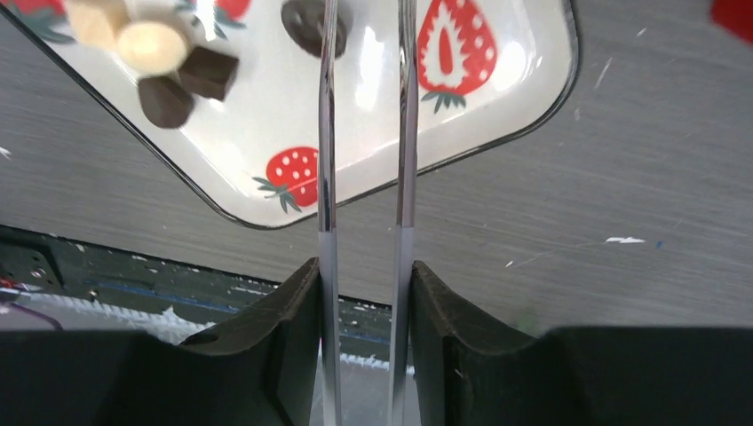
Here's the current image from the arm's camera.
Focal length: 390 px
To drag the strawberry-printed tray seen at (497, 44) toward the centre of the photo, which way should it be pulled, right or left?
Left

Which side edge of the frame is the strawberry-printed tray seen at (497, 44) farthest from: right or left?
Left

